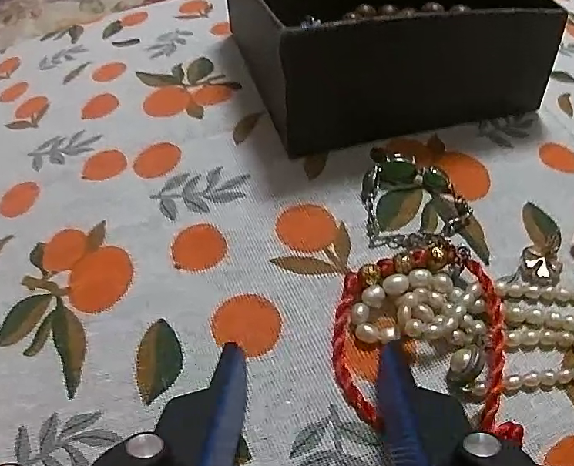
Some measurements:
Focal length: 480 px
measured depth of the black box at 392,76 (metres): 0.167
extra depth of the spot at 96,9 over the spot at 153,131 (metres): 0.831
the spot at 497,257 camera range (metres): 0.151
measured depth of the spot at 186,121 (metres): 0.209
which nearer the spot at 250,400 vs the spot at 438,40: spot at 250,400
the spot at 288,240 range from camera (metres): 0.161
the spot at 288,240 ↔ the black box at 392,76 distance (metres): 0.072
